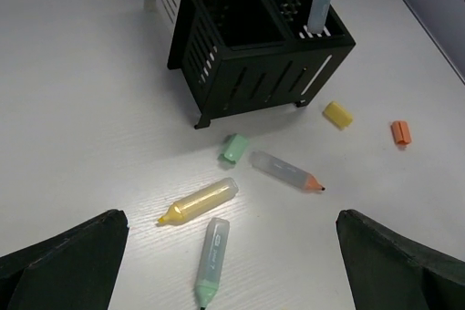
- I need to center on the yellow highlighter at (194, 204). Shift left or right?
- left
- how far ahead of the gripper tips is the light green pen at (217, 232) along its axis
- 12.1 cm
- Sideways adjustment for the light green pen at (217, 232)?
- 2.4 cm left
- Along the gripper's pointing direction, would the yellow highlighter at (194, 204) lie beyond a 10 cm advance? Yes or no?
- yes
